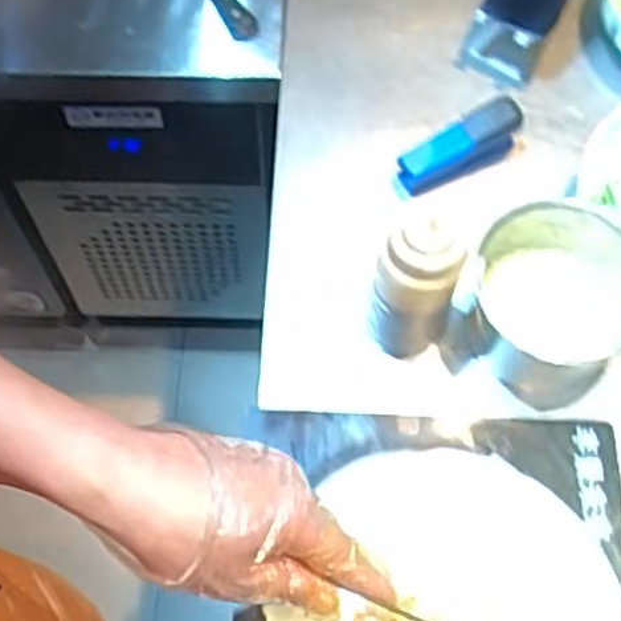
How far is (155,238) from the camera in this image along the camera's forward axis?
119.9 centimetres

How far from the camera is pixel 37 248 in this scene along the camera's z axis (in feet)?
4.022

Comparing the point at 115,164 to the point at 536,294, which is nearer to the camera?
the point at 536,294

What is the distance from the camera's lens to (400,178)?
826mm

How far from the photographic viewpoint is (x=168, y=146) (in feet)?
3.313

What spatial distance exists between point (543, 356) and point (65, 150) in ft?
2.112

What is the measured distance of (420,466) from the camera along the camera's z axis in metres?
0.692

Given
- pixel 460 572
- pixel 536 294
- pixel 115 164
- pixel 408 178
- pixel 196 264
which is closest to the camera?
pixel 460 572

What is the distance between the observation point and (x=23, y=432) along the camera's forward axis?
376 mm

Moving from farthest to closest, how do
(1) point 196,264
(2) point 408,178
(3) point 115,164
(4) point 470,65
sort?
(1) point 196,264, (3) point 115,164, (4) point 470,65, (2) point 408,178

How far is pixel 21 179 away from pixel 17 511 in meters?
0.575

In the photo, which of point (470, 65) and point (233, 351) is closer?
point (470, 65)

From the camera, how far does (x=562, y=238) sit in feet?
2.392

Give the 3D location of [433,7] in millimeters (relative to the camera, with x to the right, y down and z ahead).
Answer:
(136, -336, 945)

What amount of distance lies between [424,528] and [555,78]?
0.533m

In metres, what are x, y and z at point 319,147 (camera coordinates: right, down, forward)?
(0.010, -0.178, 0.927)

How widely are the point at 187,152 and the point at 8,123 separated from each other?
0.724 feet

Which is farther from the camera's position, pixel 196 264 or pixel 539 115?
pixel 196 264

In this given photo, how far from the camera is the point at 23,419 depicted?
376mm

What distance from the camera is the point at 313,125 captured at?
908 millimetres

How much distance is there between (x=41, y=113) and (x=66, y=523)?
2.299ft

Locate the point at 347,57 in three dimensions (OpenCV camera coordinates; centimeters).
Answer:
(4.0, -27.6, 92.9)

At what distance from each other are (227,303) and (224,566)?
971 mm
